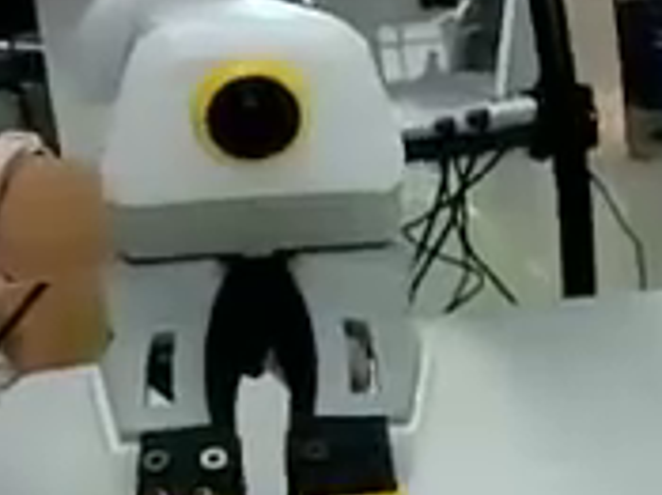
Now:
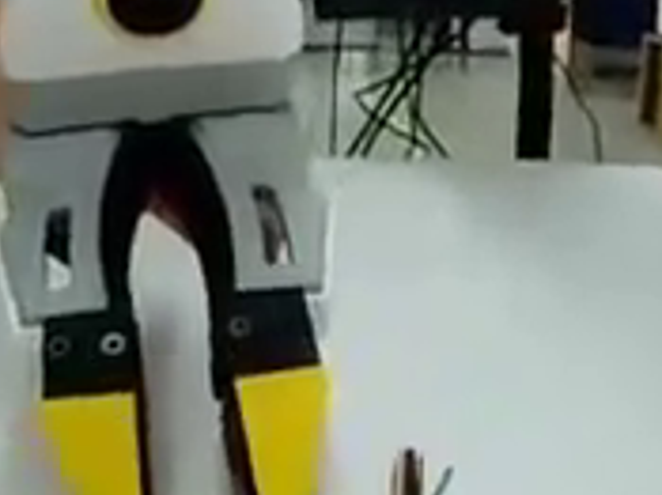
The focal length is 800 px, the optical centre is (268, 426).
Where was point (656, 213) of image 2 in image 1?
out of view
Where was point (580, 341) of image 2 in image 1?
out of view
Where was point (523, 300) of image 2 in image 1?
out of view
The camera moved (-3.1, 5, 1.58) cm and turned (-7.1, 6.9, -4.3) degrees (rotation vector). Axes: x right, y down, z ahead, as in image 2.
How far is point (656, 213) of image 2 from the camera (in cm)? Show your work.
In image 1: out of view, so can't triangulate
Depth by eye ≈ 45.4 cm
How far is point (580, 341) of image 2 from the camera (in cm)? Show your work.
In image 1: out of view, so can't triangulate
Depth by eye ≈ 28.9 cm
